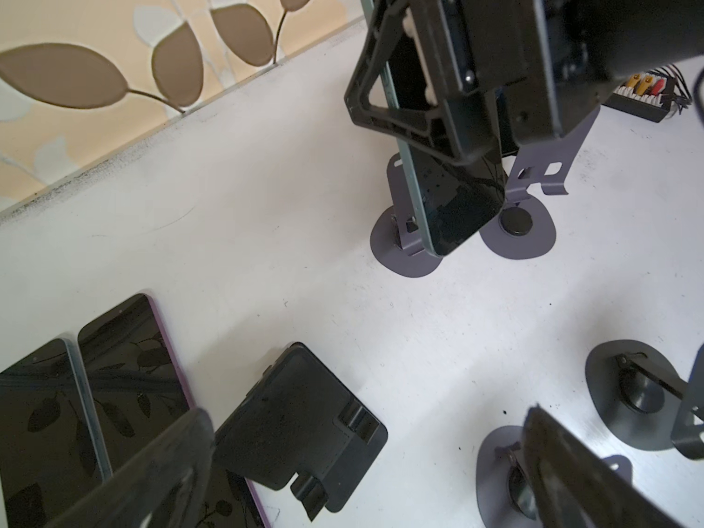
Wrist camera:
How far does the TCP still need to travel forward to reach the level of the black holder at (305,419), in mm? Roughly 66 mm.
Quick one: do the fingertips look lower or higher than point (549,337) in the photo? The fingertips are lower in the photo.
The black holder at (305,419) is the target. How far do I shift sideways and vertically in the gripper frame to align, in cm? Go 3.9 cm left and 9.0 cm down.
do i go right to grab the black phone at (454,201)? yes
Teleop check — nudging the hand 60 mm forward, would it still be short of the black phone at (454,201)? yes
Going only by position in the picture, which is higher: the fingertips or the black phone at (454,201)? The black phone at (454,201) is higher in the picture.
